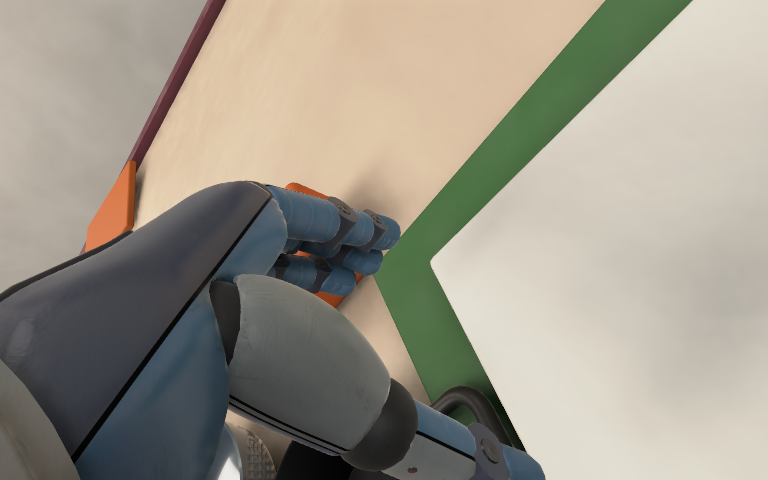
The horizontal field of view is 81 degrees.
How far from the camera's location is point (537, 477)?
0.11 metres

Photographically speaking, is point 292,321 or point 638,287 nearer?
point 292,321

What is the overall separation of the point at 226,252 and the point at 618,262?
0.14 meters

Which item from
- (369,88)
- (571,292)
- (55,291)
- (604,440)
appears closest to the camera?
(55,291)

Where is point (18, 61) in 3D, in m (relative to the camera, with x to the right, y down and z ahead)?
(-1.574, -0.769, 1.939)

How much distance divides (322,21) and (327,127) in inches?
7.64

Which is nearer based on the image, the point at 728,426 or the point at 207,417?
the point at 207,417

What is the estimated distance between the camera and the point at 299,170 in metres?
0.52

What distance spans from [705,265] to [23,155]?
2.79 metres

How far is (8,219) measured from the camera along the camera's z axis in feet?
7.77

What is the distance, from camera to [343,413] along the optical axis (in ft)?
0.27

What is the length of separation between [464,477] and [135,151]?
1359mm

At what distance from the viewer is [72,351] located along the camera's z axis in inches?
2.22

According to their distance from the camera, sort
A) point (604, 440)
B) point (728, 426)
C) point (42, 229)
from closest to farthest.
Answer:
point (728, 426), point (604, 440), point (42, 229)

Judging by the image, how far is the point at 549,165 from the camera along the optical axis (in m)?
0.20

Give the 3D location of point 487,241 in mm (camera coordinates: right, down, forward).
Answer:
(49, 1, 215)

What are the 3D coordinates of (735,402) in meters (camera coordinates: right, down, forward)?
(0.103, 0.048, 0.132)

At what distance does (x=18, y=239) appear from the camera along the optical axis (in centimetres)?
245.9

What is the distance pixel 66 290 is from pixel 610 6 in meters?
0.27

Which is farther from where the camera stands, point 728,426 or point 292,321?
point 728,426

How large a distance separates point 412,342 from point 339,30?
1.422 feet

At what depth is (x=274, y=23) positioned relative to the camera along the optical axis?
0.75m

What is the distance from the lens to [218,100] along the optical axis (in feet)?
2.83
